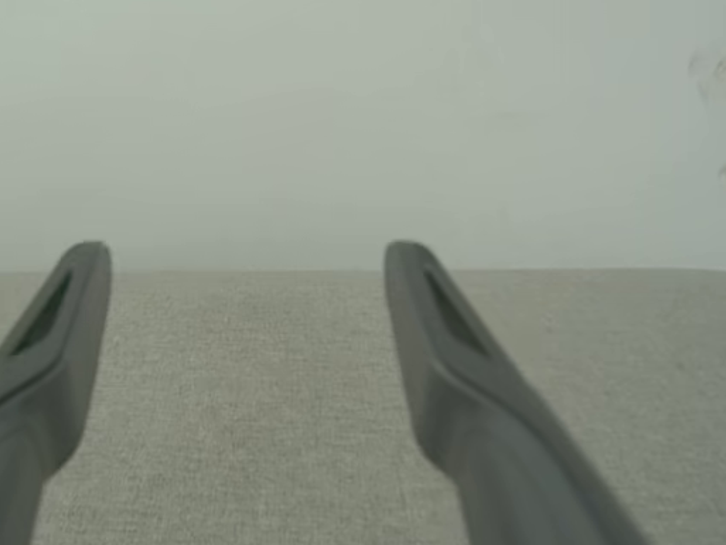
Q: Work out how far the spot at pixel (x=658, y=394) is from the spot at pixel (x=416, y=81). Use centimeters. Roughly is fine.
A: 35
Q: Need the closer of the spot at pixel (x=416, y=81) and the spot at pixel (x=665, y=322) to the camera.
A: spot at pixel (x=665, y=322)
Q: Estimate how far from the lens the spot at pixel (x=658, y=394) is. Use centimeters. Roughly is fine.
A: 38
